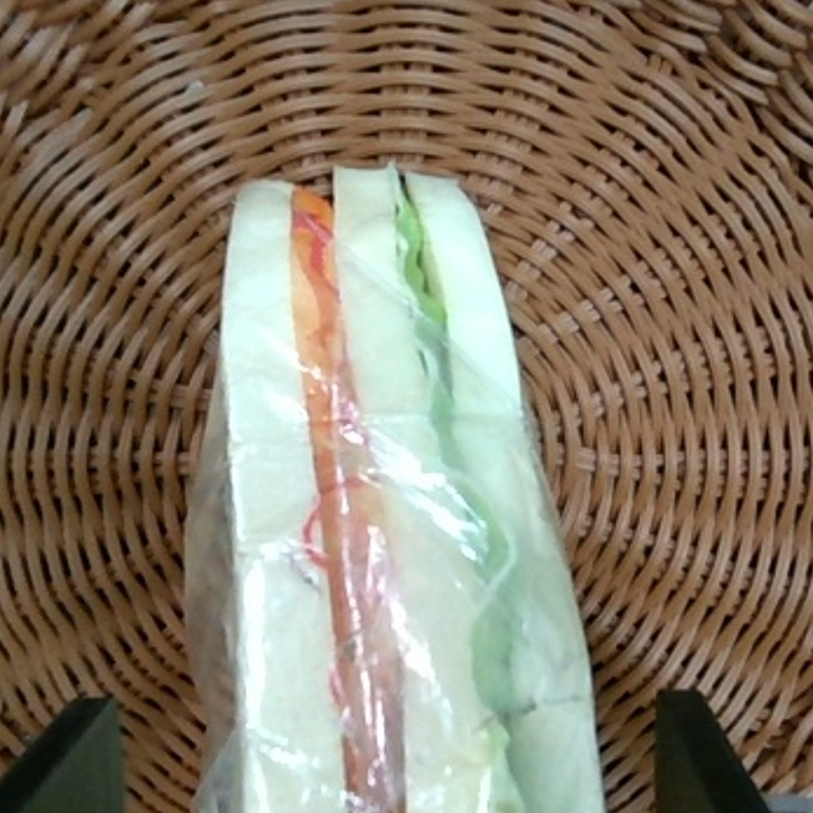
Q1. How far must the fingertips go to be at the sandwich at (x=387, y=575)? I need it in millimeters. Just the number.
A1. 43

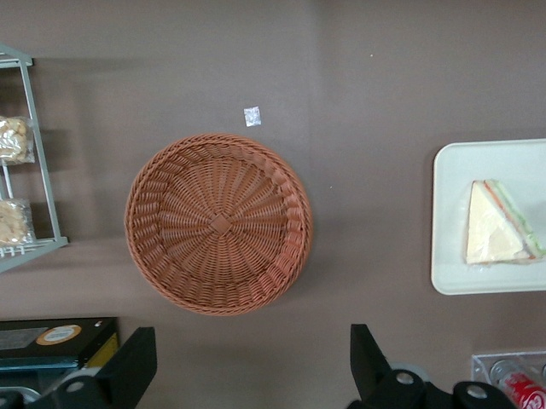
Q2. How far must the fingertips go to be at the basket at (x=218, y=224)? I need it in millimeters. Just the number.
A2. 407

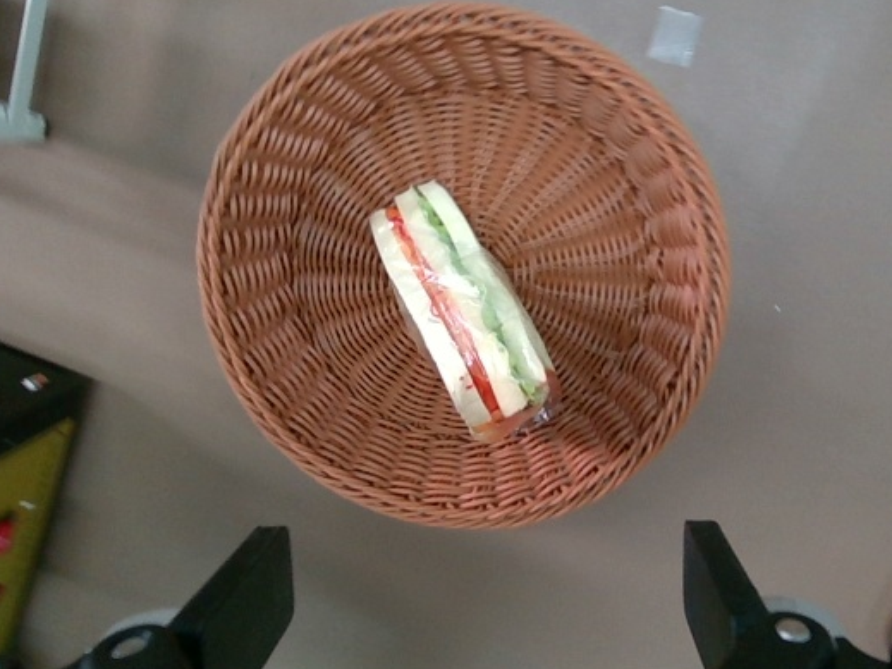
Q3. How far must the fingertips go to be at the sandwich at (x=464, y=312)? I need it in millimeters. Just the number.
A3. 176

